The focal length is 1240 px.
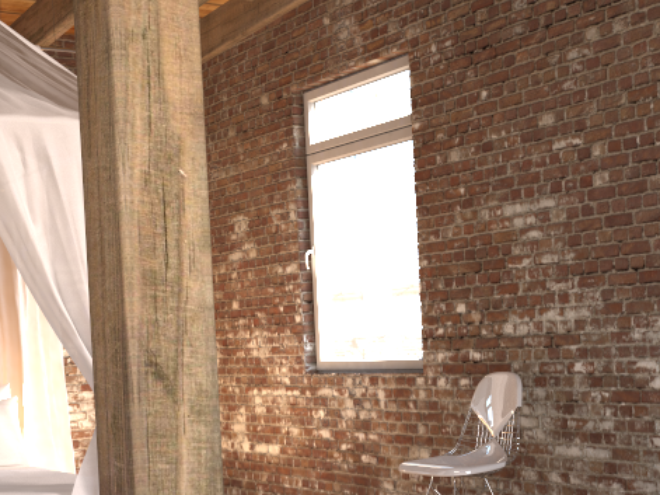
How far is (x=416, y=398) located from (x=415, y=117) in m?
1.56

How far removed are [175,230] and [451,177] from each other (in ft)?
10.2

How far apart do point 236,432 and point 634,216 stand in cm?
410

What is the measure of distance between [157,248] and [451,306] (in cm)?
315

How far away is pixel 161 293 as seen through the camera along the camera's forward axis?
3674 millimetres

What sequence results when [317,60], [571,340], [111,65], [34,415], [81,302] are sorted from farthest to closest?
[317,60], [34,415], [571,340], [81,302], [111,65]

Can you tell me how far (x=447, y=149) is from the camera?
261 inches

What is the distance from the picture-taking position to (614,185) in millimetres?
5577

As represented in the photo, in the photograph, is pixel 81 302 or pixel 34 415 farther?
pixel 34 415

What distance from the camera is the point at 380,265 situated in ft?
24.1

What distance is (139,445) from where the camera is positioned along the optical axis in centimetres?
359

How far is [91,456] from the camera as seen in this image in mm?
5412

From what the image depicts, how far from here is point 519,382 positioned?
5.91 metres

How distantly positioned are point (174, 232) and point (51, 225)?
1.75m

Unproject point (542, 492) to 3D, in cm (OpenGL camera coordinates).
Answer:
(105, -121, -596)

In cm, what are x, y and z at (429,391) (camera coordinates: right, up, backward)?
(55, -80, -676)

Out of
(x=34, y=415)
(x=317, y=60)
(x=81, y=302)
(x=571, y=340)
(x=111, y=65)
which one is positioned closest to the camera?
(x=111, y=65)

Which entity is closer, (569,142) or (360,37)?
(569,142)

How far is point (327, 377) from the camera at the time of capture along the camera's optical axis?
7.67m

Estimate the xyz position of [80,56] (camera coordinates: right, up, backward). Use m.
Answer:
(-0.76, 0.57, -3.87)

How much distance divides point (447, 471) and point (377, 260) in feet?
6.68

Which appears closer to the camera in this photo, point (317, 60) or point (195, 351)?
point (195, 351)

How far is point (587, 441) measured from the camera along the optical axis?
5.70 metres
